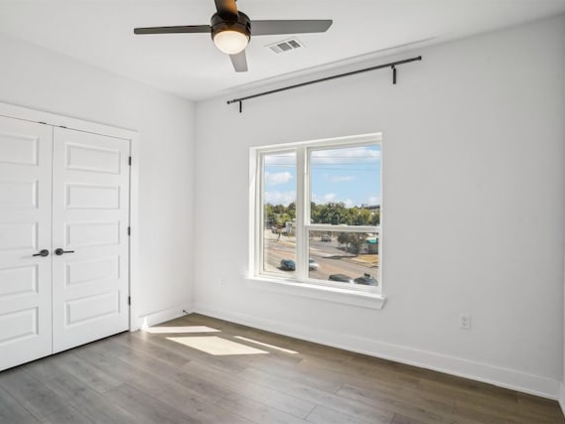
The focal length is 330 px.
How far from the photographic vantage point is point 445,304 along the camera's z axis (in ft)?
9.06

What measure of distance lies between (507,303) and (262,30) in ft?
8.68

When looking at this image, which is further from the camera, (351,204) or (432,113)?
(351,204)

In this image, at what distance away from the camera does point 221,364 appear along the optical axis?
2.86 m

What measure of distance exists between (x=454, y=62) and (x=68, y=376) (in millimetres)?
4090

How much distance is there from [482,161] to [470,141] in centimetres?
19

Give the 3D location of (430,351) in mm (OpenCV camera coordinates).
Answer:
(1269, 1194, 2819)

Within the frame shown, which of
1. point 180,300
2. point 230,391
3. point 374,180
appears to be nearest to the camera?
point 230,391

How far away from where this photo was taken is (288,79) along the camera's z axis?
3568 millimetres

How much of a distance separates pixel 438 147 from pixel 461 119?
0.27 metres

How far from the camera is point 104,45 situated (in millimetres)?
2829

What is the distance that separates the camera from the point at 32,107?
284 cm

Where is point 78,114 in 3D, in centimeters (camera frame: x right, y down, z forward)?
(-200, -95, 316)

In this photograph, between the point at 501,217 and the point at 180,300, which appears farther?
the point at 180,300

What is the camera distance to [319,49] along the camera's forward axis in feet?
9.49

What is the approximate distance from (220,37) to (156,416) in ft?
7.91

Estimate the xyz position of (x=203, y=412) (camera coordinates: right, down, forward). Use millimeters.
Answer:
(-535, 1347, 2178)

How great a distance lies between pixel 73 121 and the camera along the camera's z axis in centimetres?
309

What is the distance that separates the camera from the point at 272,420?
210cm

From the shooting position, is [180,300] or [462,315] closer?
[462,315]

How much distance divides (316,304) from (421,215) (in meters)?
1.37

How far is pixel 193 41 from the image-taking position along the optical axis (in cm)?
276

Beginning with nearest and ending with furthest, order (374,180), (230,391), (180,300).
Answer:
(230,391) → (374,180) → (180,300)
